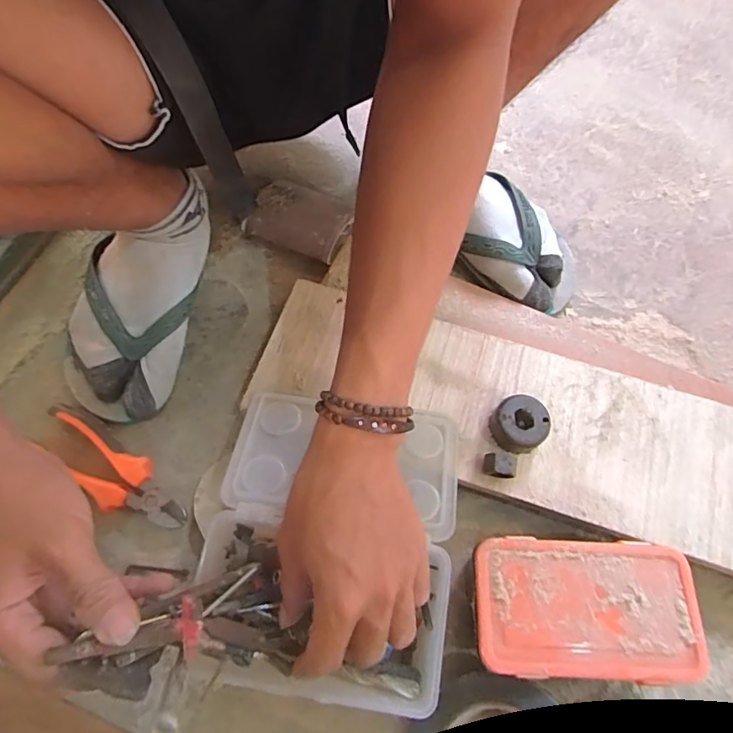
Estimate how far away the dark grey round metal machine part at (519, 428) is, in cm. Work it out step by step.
Edge pixels: (488, 424), (551, 424)
Physical span ≈ 4.8 cm
Apparent span = 551 − 488 = 63 px
Focal length ≈ 490 px
Depth = focal length × physical span ÷ apparent span = 490 × 4.8 ÷ 63 = 37.3 cm
